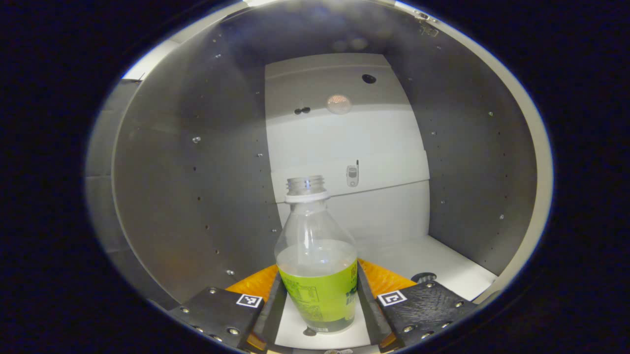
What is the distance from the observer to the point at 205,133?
5.67 inches

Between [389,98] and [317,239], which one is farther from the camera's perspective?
[389,98]

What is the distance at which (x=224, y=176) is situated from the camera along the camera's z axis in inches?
7.01

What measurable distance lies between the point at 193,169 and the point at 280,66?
42.4 cm

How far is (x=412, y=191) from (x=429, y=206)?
7.6cm

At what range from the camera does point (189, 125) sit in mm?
115

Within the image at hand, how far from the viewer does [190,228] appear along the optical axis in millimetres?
105

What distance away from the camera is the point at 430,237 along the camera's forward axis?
307 mm

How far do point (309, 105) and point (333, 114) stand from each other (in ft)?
0.206

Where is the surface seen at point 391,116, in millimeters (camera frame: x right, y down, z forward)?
(189, -178, 326)

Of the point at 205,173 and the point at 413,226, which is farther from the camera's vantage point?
the point at 413,226

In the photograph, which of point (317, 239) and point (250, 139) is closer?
point (317, 239)

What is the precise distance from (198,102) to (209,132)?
0.046 metres

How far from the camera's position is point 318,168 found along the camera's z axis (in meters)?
0.336

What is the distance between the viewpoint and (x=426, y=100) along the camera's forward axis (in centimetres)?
23.9

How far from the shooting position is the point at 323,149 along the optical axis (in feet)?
1.099

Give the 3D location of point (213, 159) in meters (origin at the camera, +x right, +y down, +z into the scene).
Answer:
(-0.120, -0.029, 0.158)

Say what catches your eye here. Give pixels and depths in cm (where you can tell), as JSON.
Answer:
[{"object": "clear bottle", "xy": [318, 275]}, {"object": "white cabinet floor", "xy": [433, 260], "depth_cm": 21.3}]
